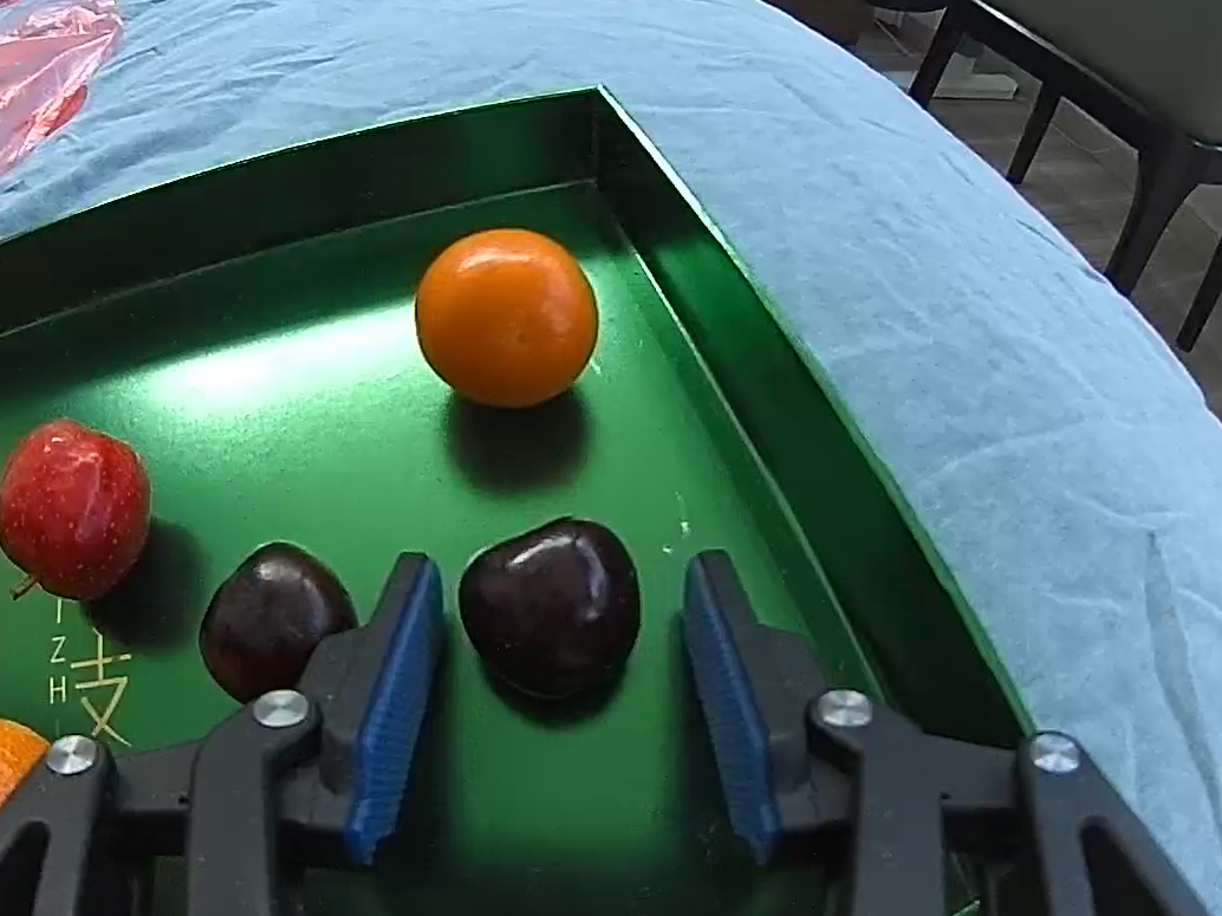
Using pixel coordinates with the origin at the top-left corner, does the dark purple plum have a smaller x value than the shiny red apple?
no
Which way should a virtual pan shift the view, left or right, so that the shiny red apple drifts toward the centre?
left
